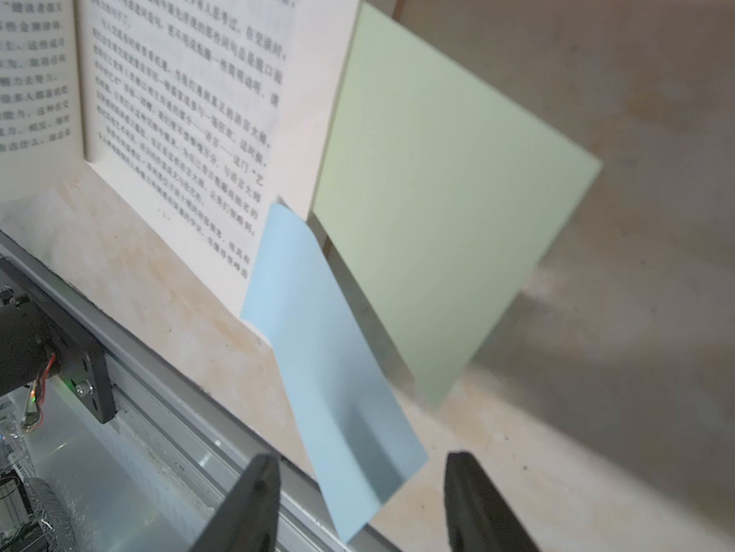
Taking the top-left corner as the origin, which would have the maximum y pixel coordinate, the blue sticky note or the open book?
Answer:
the blue sticky note
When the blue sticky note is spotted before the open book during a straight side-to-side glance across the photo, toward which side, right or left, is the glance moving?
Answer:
left
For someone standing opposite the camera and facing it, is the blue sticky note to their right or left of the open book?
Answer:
left
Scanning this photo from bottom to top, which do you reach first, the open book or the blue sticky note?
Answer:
the blue sticky note
